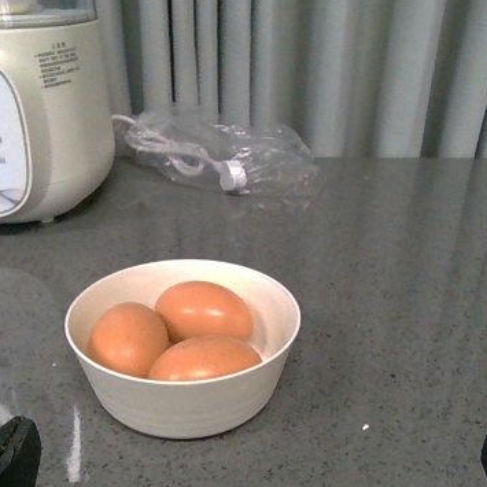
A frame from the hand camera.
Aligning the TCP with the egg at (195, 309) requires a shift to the left.
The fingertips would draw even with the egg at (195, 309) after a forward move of eighteen centimetres.
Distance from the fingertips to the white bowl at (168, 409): fourteen centimetres.
